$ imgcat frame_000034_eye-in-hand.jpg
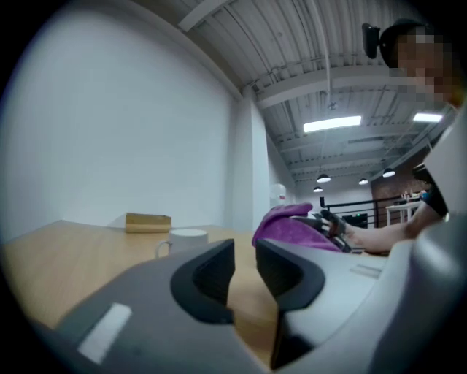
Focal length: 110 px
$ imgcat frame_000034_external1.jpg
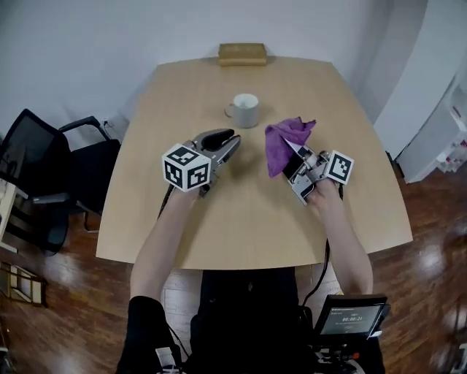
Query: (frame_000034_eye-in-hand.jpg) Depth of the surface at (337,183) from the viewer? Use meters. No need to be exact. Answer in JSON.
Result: {"estimate_m": 3.4}
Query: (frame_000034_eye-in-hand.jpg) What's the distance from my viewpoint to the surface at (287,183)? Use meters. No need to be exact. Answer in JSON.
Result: {"estimate_m": 3.5}
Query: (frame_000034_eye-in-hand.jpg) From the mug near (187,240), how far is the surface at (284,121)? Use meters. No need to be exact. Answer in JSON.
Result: {"estimate_m": 2.6}
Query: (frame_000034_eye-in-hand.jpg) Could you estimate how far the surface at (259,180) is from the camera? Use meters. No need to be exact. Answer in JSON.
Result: {"estimate_m": 1.1}
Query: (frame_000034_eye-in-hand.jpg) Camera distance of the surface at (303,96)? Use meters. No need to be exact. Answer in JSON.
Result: {"estimate_m": 1.4}
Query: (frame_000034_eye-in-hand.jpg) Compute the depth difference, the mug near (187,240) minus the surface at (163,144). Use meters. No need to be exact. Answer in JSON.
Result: {"estimate_m": -0.4}
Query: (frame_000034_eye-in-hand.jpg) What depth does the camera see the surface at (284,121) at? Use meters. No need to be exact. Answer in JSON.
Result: {"estimate_m": 2.0}
